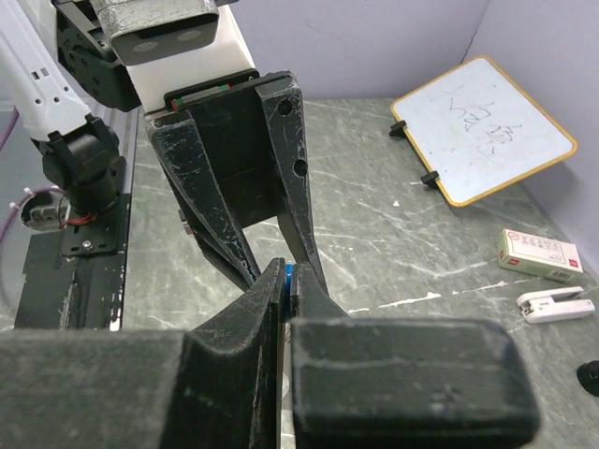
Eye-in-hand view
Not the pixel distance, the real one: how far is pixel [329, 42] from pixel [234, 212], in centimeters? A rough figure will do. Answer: 64 cm
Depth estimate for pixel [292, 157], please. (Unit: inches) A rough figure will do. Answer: Looks like 8 in.
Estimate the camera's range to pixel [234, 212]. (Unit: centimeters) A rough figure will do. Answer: Looks like 23 cm.
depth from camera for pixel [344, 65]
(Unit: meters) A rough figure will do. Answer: Around 0.80 m.
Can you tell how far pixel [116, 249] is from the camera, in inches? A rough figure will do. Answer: The camera is 20 in from pixel [116, 249].
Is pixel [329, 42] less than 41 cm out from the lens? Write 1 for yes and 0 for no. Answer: 0
